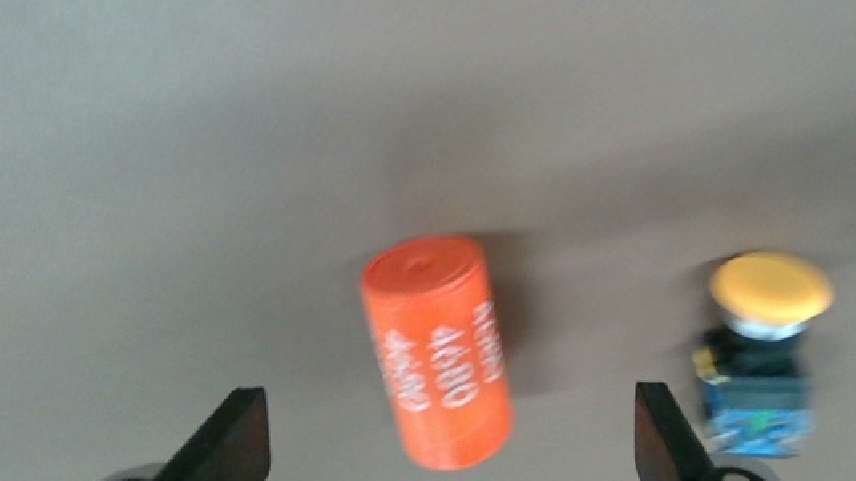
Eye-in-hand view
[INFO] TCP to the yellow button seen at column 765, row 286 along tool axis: 2.6 in
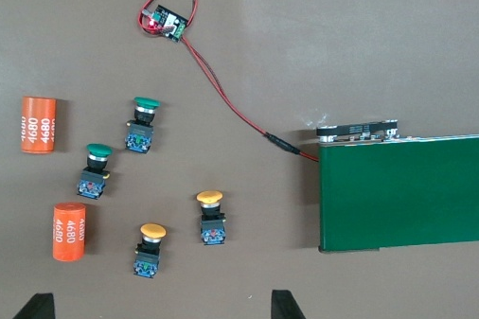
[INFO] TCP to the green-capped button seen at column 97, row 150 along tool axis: 14.9 in
